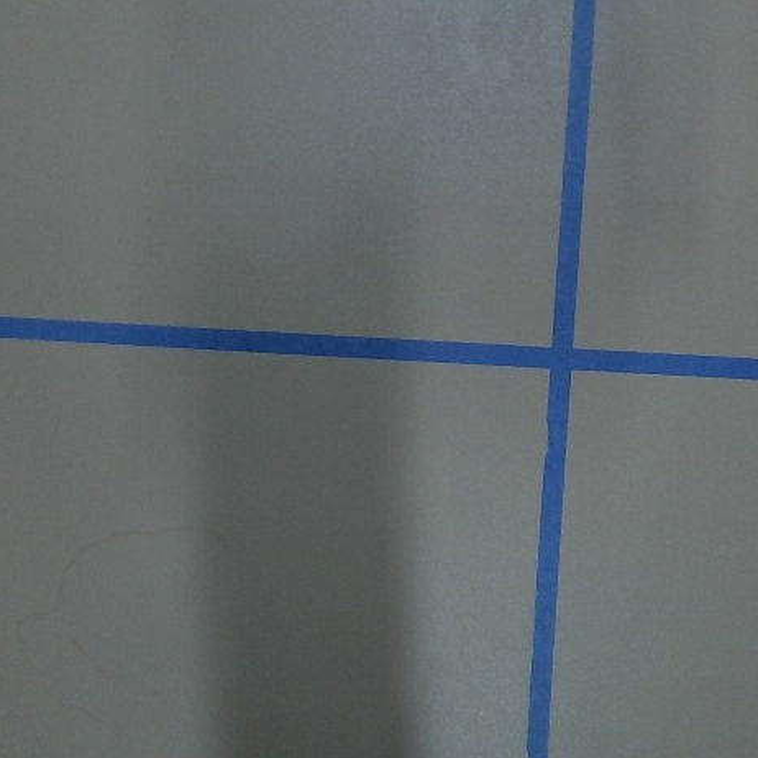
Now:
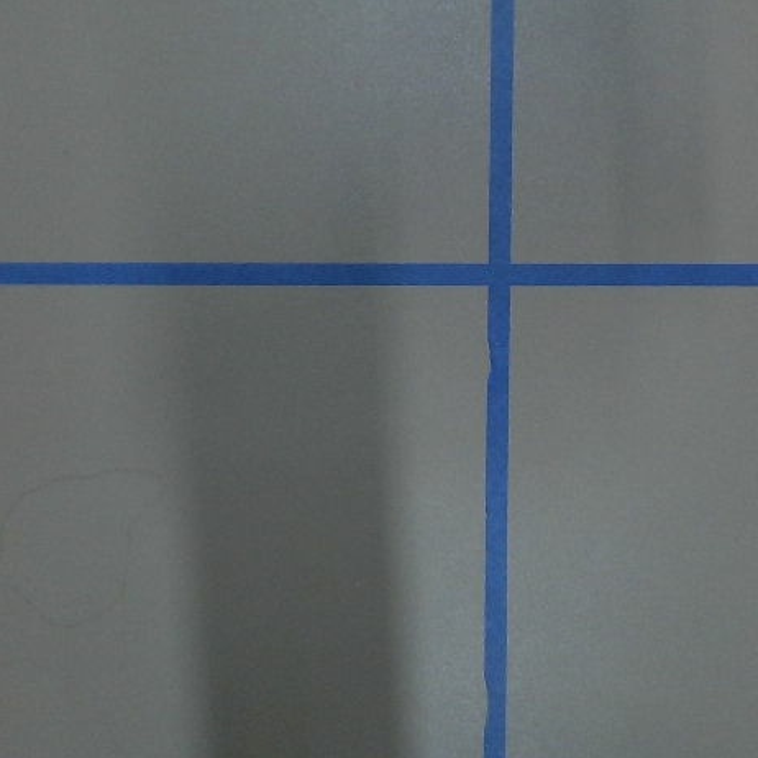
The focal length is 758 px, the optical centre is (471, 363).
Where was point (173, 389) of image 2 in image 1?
[238, 453]
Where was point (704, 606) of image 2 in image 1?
[743, 688]
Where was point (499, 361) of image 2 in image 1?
[557, 442]
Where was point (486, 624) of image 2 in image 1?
[531, 696]
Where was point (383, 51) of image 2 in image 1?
[461, 139]
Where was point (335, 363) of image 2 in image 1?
[398, 435]
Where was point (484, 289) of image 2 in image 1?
[546, 371]
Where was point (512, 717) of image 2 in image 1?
out of view
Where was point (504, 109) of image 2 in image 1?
[574, 200]
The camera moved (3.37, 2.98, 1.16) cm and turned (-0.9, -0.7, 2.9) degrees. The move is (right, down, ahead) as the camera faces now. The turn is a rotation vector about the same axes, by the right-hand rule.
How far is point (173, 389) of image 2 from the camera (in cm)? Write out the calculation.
In image 1: (238, 453)
Lens distortion: small
Corrected for the turn = (238, 453) rotated by (0.9, 0.7, -2.9) degrees = (253, 452)
Parallax in x = 253 - 173 = 80 px
Pixels from centre = 253 - 471 = -218 px
Depth = (focal length · move right - pixels from centre · move ahead) / parallax = (758 · 3.37 - (-218) · 1.16) / 80 = (2554.46 - (-252.88)) / 80 = 2807.34 / 80 = 35.1 cm
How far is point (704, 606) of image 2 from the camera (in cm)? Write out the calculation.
In image 1: (743, 688)
Lens distortion: small
Corrected for the turn = (743, 688) rotated by (0.9, 0.7, -2.9) degrees = (768, 661)
Parallax in x = 768 - 704 = 64 px
Pixels from centre = 768 - 471 = 297 px
Depth = (focal length · move right - pixels from centre · move ahead) / parallax = (758 · 3.37 - 297 · 1.16) / 64 = (2554.46 - 344.52) / 64 = 2209.94 / 64 = 34.5 cm
